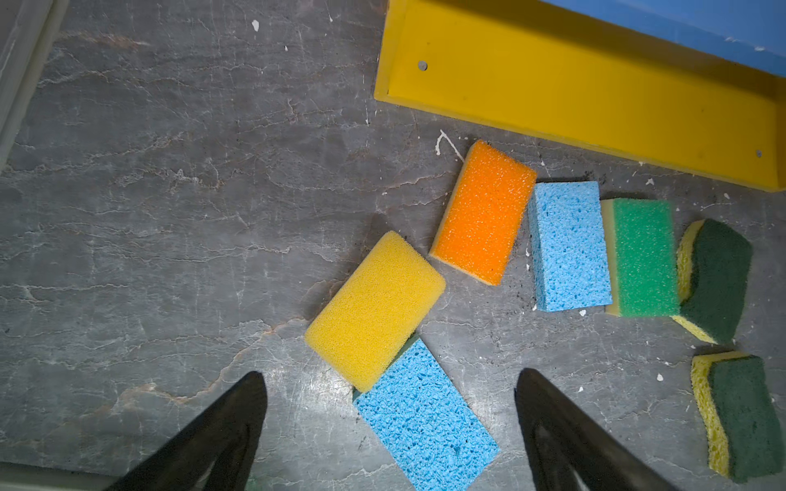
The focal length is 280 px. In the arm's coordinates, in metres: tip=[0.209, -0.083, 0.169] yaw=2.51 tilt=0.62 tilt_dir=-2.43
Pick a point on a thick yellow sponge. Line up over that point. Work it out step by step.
Thick yellow sponge: at (373, 303)
Spot straight below the gripper: (363, 322)
Error right in the image ≈ 0.008 m
Error up in the image ≈ 0.015 m
Image right, in the arm's axes = (cos(yaw), sin(yaw)) = (cos(2.51), sin(2.51)) = (-0.807, 0.590)
Image up, in the arm's axes = (-sin(yaw), cos(yaw)) = (-0.590, -0.807)
Move = error right · image right + error up · image up = 0.008 · (-0.807, 0.590) + 0.015 · (-0.590, -0.807) = (-0.015, -0.007) m
Goal = tip + move = (0.209, -0.083) + (-0.015, -0.007) = (0.194, -0.090) m
Distance to move = √((-0.015)² + (-0.007)²) = 0.017 m
Lined up to begin with (within 0.02 m)? 0.017 < 0.02, so yes
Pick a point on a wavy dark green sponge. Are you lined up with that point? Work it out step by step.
Wavy dark green sponge: at (715, 280)
Spot straight below the gripper: (363, 322)
Error right in the image ≈ 0.370 m
Error up in the image ≈ 0.029 m
Image right, in the arm's axes = (cos(yaw), sin(yaw)) = (cos(2.51), sin(2.51)) = (-0.807, 0.590)
Image up, in the arm's axes = (-sin(yaw), cos(yaw)) = (-0.590, -0.807)
Move = error right · image right + error up · image up = 0.370 · (-0.807, 0.590) + 0.029 · (-0.590, -0.807) = (-0.316, 0.195) m
Goal = tip + move = (0.209, -0.083) + (-0.316, 0.195) = (-0.107, 0.112) m
Distance to move = √((-0.316)² + 0.195²) = 0.371 m
Lined up (within 0.02 m)? 0.371 ≥ 0.02, so no
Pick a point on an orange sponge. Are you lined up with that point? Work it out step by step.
Orange sponge: at (484, 212)
Spot straight below the gripper: (363, 322)
Error right in the image ≈ 0.113 m
Error up in the image ≈ 0.090 m
Image right, in the arm's axes = (cos(yaw), sin(yaw)) = (cos(2.51), sin(2.51)) = (-0.807, 0.590)
Image up, in the arm's axes = (-sin(yaw), cos(yaw)) = (-0.590, -0.807)
Move = error right · image right + error up · image up = 0.113 · (-0.807, 0.590) + 0.090 · (-0.590, -0.807) = (-0.144, -0.006) m
Goal = tip + move = (0.209, -0.083) + (-0.144, -0.006) = (0.065, -0.089) m
Distance to move = √((-0.144)² + (-0.006)²) = 0.144 m
Lined up (within 0.02 m)? 0.144 ≥ 0.02, so no
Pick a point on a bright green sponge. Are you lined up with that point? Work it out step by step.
Bright green sponge: at (642, 258)
Spot straight below the gripper: (363, 322)
Error right in the image ≈ 0.286 m
Error up in the image ≈ 0.051 m
Image right, in the arm's axes = (cos(yaw), sin(yaw)) = (cos(2.51), sin(2.51)) = (-0.807, 0.590)
Image up, in the arm's axes = (-sin(yaw), cos(yaw)) = (-0.590, -0.807)
Move = error right · image right + error up · image up = 0.286 · (-0.807, 0.590) + 0.051 · (-0.590, -0.807) = (-0.261, 0.128) m
Goal = tip + move = (0.209, -0.083) + (-0.261, 0.128) = (-0.052, 0.045) m
Distance to move = √((-0.261)² + 0.128²) = 0.291 m
Lined up (within 0.02 m)? 0.291 ≥ 0.02, so no
